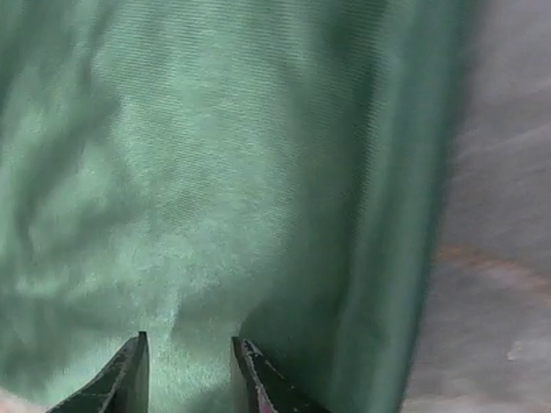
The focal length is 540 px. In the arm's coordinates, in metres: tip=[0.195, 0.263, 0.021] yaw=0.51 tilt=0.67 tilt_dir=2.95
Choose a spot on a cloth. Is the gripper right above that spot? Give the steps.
Cloth: at (182, 145)
Spot straight below the gripper: (208, 333)
Offset right in the picture ≈ -0.007 m
Offset up in the picture ≈ 0.055 m
Picture right, in the arm's axes = (cos(yaw), sin(yaw)) = (cos(0.51), sin(0.51)) = (0.873, 0.488)
Picture up, in the arm's axes = (-sin(yaw), cos(yaw)) = (-0.488, 0.873)
Move = offset right * picture right + offset up * picture up = -0.007 * (0.873, 0.488) + 0.055 * (-0.488, 0.873) = (-0.033, 0.045) m
New position = tip + move = (0.195, 0.263) + (-0.033, 0.045) = (0.162, 0.308) m
Distance to move = sqrt((-0.033)^2 + 0.045^2) = 0.056 m
Lined up (within 0.02 m)? 0.056 >= 0.02, so no
